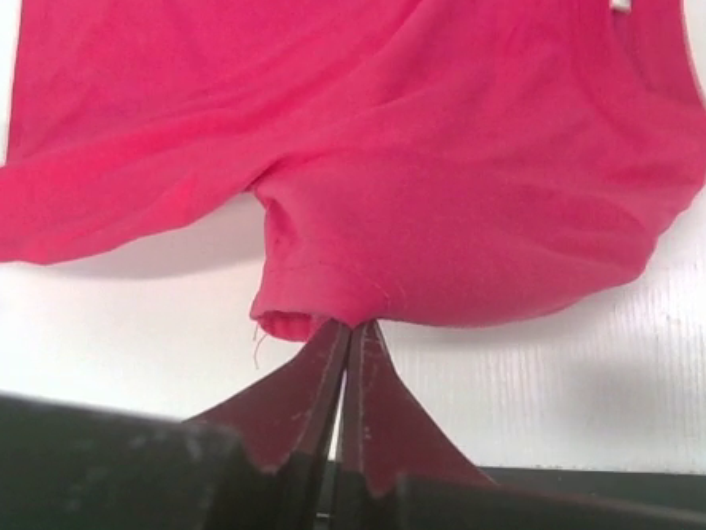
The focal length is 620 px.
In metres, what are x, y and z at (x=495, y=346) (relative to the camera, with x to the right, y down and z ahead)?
(0.084, 0.048, 0.365)

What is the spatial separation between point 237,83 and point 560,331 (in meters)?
0.28

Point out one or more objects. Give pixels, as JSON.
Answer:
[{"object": "shirt", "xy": [366, 102]}]

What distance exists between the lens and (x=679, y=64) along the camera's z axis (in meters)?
0.34

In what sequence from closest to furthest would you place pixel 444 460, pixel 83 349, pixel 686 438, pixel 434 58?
pixel 444 460, pixel 686 438, pixel 434 58, pixel 83 349

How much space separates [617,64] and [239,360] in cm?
30.0

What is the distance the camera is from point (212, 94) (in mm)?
443

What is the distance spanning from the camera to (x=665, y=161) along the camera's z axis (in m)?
0.34

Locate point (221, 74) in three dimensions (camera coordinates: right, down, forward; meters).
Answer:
(-0.096, -0.139, 0.455)

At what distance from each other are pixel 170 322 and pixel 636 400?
313 mm

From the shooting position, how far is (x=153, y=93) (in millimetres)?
477

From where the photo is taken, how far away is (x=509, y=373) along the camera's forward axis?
35.9cm

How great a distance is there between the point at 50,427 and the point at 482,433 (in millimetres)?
349

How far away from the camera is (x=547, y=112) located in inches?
14.16

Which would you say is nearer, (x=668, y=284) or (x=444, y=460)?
(x=444, y=460)

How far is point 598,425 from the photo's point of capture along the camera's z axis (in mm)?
334

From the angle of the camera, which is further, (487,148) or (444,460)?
(487,148)

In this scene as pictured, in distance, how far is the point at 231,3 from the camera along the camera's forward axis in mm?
466
